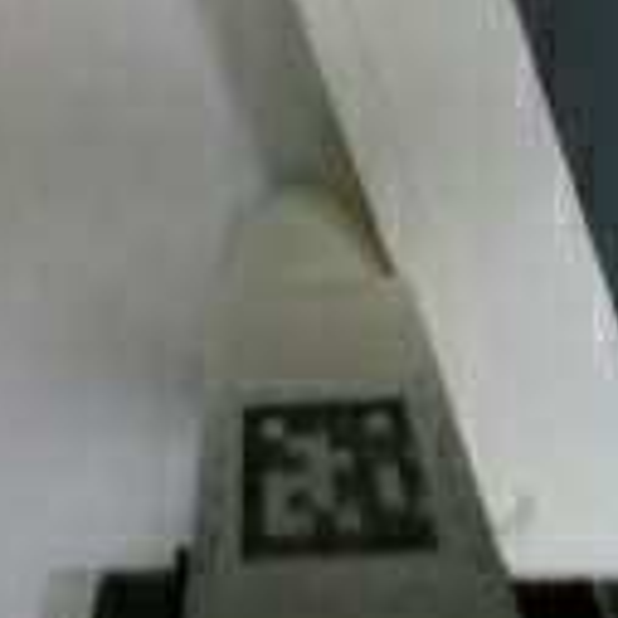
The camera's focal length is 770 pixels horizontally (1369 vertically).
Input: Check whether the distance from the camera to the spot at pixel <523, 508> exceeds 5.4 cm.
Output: Yes.
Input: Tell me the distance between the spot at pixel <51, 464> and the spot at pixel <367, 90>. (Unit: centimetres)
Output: I'd say 7 cm.
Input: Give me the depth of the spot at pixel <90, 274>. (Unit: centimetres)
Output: Roughly 14 cm from the viewpoint.
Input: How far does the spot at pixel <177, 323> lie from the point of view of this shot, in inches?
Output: 6 in or so.
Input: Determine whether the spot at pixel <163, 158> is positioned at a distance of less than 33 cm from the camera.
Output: Yes.
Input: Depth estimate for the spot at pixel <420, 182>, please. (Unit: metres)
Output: It's roughly 0.11 m from the lens.
